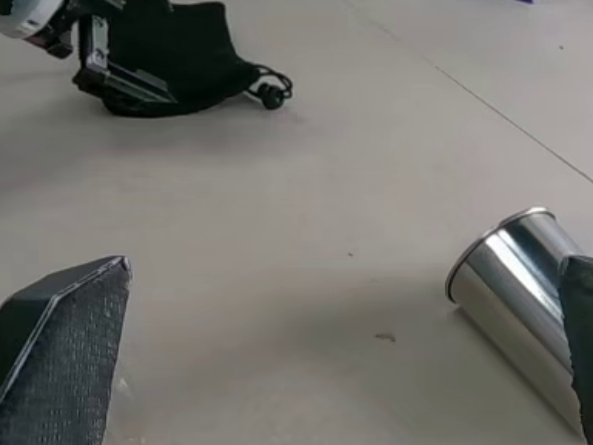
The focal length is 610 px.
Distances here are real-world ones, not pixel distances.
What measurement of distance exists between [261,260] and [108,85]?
149 mm

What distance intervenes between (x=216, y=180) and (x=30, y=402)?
271 mm

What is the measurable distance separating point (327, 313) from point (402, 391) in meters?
0.047

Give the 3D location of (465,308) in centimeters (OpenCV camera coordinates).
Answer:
(7.5, 3.8, 27.4)

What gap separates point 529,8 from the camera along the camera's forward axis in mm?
712

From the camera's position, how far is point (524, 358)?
0.833 feet

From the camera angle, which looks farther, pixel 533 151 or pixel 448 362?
pixel 533 151

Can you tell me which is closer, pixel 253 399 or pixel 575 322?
pixel 575 322

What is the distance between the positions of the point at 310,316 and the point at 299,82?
23.1cm

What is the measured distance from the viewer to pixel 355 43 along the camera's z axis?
0.522m

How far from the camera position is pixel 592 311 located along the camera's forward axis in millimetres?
90

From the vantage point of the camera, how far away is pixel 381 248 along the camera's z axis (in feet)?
1.007

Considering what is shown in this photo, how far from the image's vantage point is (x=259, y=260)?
0.948ft

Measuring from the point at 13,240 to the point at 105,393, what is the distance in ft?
0.697

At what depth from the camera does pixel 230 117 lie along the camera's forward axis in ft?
1.282

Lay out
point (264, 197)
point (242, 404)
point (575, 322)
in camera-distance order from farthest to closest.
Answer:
point (264, 197) > point (242, 404) > point (575, 322)

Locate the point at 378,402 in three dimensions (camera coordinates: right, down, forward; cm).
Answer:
(3.1, 6.9, 23.5)

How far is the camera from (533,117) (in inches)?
18.23

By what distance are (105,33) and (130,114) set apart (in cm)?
5.4

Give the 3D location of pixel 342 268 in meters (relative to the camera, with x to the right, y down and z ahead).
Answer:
(0.022, 0.022, 0.291)

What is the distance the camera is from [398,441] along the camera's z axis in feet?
0.734

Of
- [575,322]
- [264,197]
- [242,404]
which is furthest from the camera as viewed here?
[264,197]

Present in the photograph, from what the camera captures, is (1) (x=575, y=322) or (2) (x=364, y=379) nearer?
(1) (x=575, y=322)
